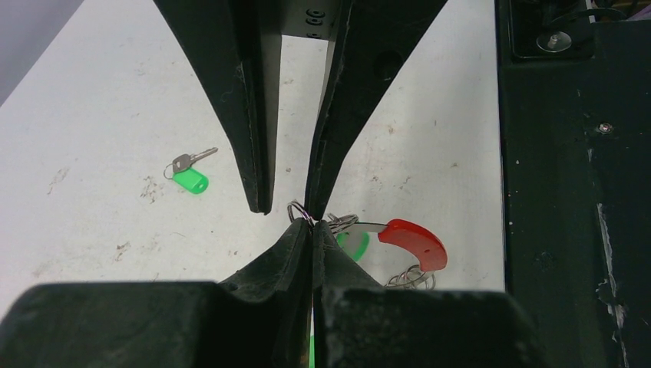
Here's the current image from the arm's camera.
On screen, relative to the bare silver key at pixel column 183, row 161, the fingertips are lower.
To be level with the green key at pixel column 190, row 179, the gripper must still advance 0.15 m.
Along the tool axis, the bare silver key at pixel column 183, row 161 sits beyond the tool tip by 0.17 m.
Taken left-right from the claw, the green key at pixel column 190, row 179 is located 0.14 m left.
